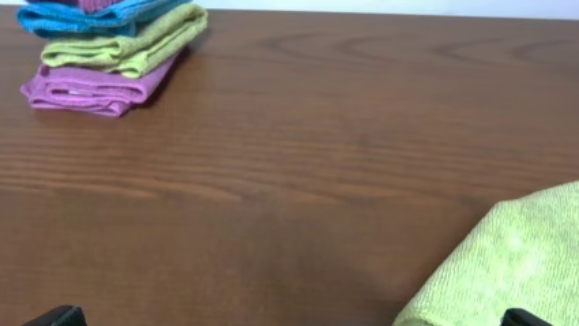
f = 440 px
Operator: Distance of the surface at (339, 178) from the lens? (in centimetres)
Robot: Roughly 34.7 centimetres
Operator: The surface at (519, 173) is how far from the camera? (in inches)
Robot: Roughly 13.9 inches
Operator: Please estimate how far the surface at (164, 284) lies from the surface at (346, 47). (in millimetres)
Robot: Roughly 356 millimetres
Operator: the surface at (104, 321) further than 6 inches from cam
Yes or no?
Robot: Yes
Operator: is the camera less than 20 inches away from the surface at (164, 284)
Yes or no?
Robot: Yes
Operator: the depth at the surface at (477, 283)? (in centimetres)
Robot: Roughly 23.9 centimetres
